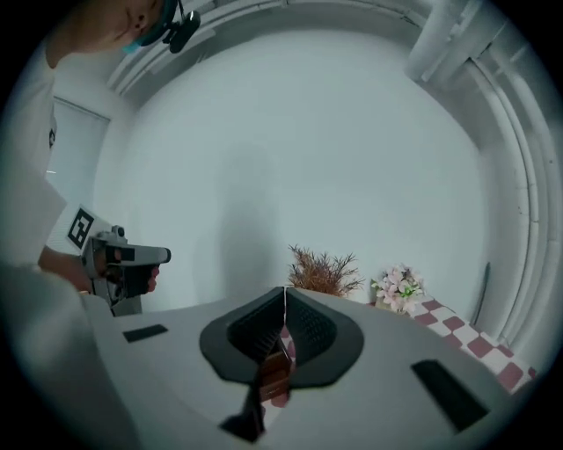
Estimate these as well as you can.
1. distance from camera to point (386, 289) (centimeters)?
35cm
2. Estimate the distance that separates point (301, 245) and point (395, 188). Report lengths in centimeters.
45cm
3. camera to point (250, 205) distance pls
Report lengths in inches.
21in
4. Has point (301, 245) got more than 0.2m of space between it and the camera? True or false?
true
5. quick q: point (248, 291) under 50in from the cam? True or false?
true
